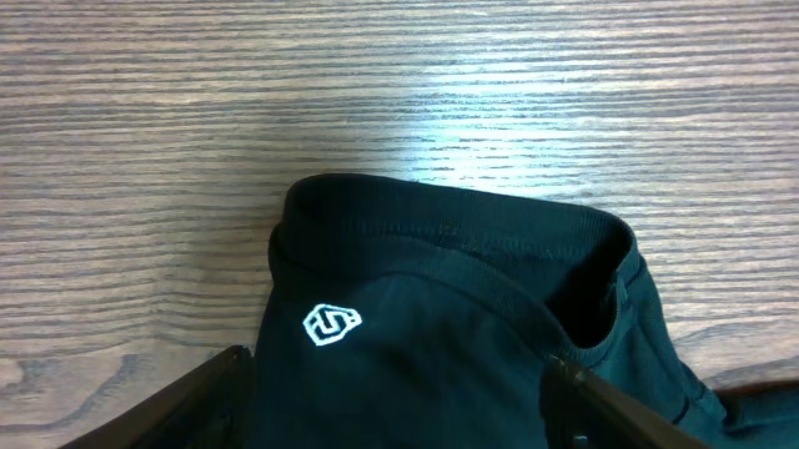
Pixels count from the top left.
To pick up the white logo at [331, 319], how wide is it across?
1.6 cm.
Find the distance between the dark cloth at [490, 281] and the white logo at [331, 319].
5.8 cm.
